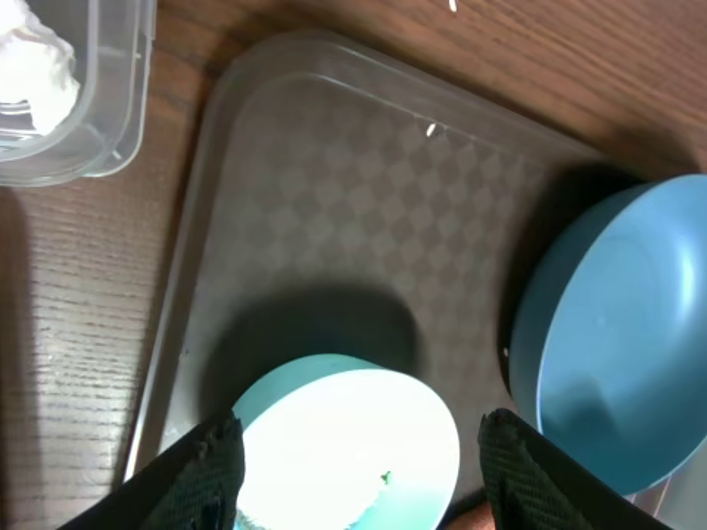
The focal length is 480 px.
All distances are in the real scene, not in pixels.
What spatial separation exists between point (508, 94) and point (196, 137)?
0.163m

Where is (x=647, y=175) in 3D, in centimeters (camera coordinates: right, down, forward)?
(19.1, -5.8, 30.7)

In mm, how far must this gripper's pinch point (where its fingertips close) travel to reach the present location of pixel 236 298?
133

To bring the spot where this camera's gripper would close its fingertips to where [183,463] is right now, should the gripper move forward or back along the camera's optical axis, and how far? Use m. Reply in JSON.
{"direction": "back", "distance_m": 0.026}

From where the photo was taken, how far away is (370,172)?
0.749ft

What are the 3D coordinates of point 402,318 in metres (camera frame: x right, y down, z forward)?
(0.026, 0.028, 0.254)

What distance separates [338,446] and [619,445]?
0.686 feet

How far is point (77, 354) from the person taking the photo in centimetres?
19.7

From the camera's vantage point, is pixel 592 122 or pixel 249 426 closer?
pixel 249 426

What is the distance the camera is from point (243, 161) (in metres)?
0.204

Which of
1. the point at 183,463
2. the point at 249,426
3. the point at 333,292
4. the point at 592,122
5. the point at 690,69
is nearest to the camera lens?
the point at 183,463

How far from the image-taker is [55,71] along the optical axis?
0.155 metres

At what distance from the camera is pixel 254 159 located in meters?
0.205

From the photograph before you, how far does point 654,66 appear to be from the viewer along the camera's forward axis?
295 millimetres

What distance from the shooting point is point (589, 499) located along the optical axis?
0.191 ft

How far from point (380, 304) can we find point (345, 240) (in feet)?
0.130

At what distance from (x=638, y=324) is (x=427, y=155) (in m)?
0.213

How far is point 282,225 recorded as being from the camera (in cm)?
21.7

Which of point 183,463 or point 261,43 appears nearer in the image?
point 183,463

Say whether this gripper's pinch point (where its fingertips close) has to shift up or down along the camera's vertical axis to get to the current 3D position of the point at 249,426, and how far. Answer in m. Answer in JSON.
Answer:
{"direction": "down", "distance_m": 0.027}

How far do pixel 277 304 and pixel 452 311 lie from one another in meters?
0.101

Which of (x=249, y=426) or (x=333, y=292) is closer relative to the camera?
(x=249, y=426)

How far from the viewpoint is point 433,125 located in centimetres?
23.7

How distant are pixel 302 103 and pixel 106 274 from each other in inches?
4.27

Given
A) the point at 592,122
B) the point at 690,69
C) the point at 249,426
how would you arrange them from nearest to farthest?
the point at 249,426
the point at 592,122
the point at 690,69

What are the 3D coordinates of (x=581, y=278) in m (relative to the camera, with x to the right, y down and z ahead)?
(0.144, 0.009, 0.300)

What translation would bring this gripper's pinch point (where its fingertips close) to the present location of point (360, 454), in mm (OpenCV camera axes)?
(3, 65, 153)
